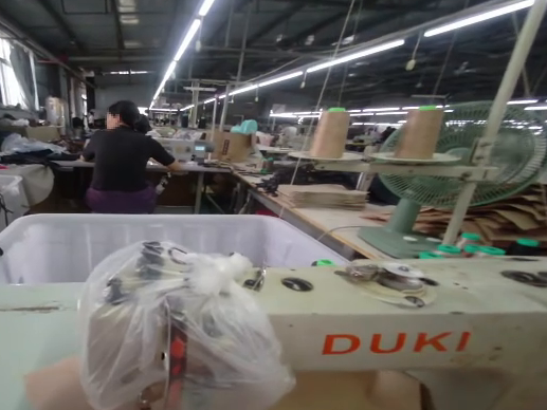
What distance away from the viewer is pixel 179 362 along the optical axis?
0.503ft

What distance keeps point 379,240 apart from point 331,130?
0.60 metres

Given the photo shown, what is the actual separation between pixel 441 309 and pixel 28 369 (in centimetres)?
41.8

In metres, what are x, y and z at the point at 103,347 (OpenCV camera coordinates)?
(-0.100, 0.115, 0.172)

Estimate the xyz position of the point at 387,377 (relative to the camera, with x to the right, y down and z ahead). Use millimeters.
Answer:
(111, 237, 375)

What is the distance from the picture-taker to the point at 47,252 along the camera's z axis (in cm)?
98.4

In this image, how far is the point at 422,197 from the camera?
1.14 metres

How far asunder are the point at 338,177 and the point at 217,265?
5.017 feet

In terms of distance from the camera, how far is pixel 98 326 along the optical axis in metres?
0.17

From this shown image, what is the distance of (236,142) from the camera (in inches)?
111.56

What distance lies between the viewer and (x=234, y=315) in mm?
186

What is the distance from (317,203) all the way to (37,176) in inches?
60.32

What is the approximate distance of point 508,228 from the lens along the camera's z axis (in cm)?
105.9

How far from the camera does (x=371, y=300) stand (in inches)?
9.95

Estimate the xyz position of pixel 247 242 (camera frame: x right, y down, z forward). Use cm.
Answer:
(-10.0, 19.0, 127.6)

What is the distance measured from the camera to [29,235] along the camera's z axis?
0.94m
